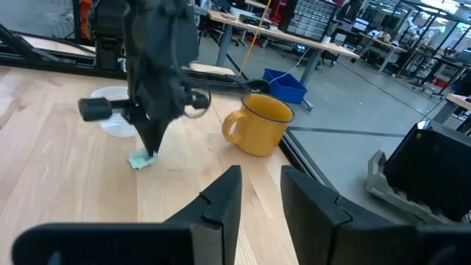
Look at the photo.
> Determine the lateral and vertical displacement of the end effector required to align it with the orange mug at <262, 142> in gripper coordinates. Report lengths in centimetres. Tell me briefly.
Shift 3.8 cm to the right and 12.3 cm down.
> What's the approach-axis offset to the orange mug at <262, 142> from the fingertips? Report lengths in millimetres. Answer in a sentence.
Projected onto the approach axis, the distance from the fingertips to the orange mug at <262, 142> comes to 330 mm.
